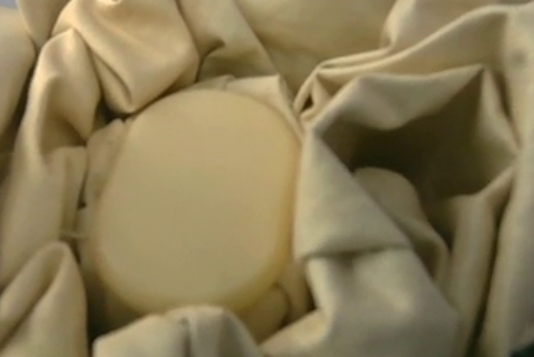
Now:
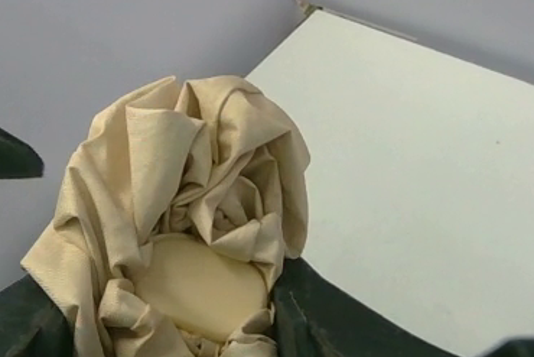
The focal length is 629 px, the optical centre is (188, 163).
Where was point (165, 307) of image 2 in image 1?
moved
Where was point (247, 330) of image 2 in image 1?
moved
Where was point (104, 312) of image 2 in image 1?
moved
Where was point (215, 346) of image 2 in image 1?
moved
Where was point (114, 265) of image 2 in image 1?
moved
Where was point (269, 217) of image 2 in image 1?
moved
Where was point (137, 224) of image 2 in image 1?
moved
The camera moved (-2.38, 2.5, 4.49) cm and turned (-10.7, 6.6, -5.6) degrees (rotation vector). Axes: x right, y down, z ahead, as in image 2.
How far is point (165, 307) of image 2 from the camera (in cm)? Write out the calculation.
In image 1: it moved, so can't triangulate
Depth ~ 10.1 cm
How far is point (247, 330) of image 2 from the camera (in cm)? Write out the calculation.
In image 1: it moved, so can't triangulate
Depth ~ 10.0 cm
